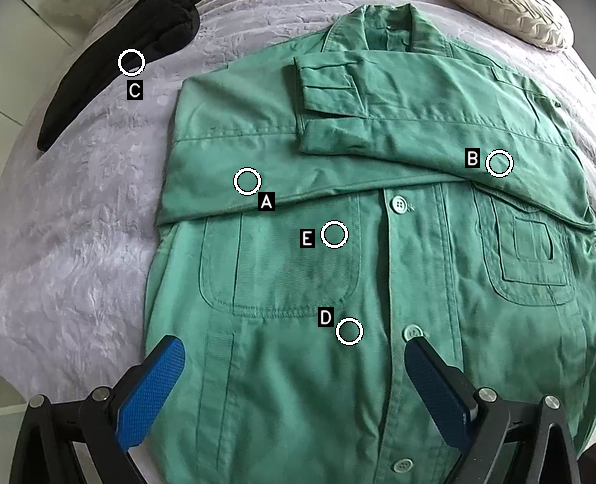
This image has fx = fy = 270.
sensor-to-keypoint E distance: 21.9 cm
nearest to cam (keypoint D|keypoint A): keypoint D
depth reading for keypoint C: 34.9 cm
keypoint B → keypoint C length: 60.0 cm
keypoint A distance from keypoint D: 16.0 cm
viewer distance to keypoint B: 20.0 cm
